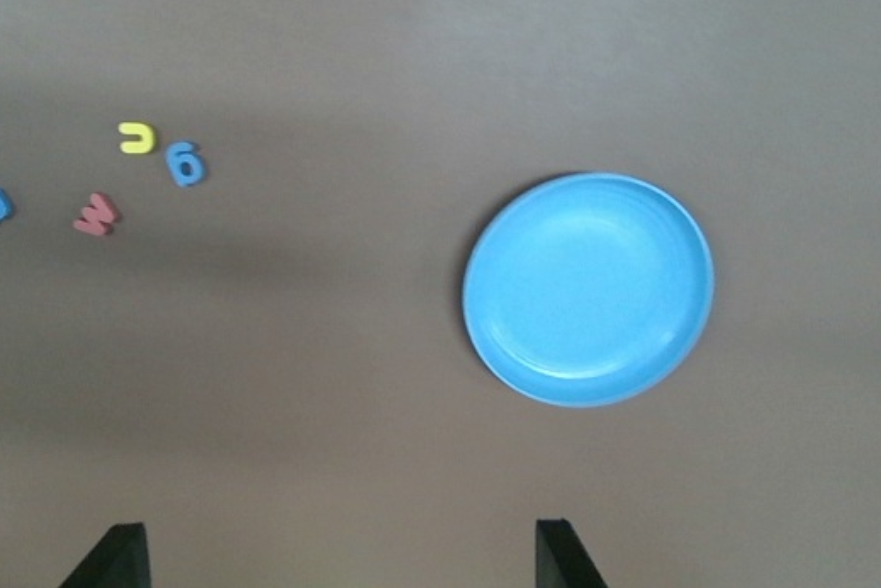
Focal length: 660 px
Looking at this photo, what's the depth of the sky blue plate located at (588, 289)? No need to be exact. 0.54 metres.
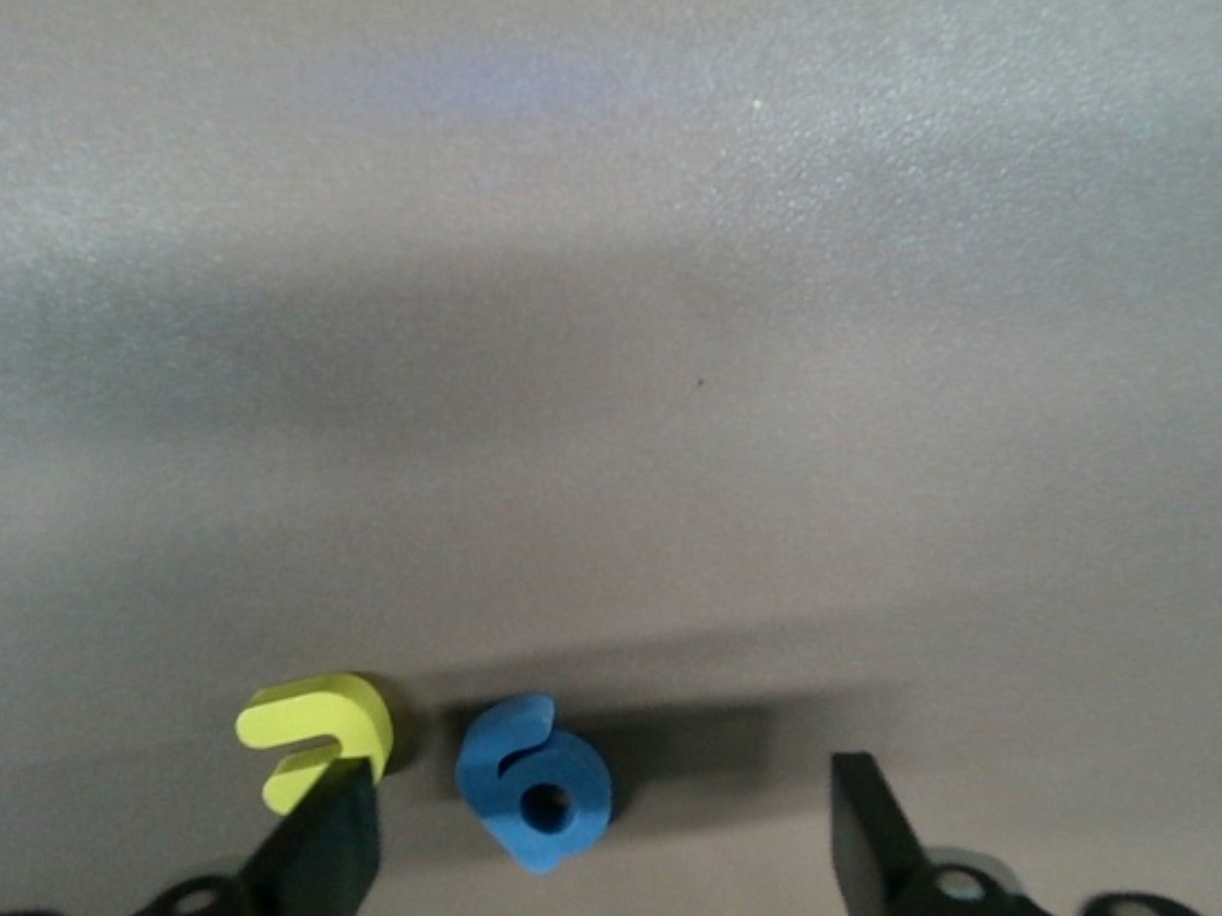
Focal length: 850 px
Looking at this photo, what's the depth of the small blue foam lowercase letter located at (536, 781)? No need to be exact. 0.16 metres.
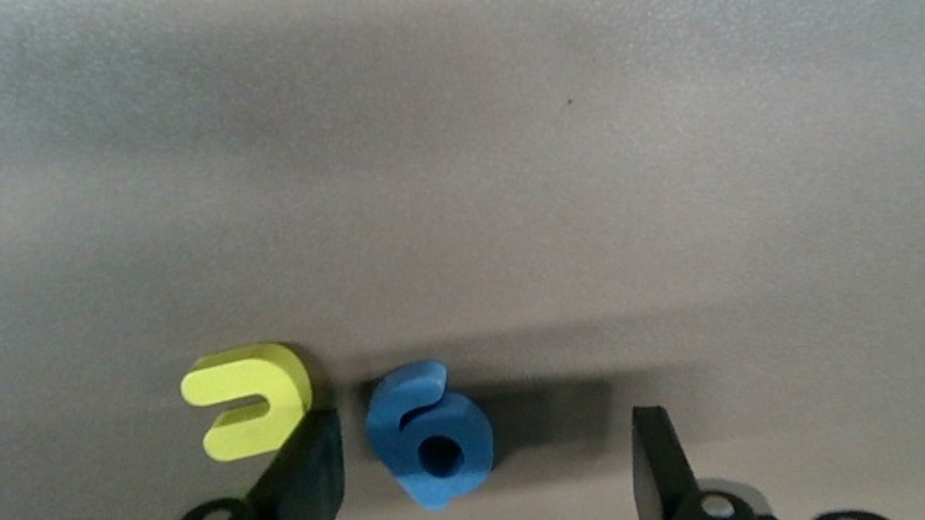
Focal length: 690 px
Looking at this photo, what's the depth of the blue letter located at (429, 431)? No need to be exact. 0.15 metres.
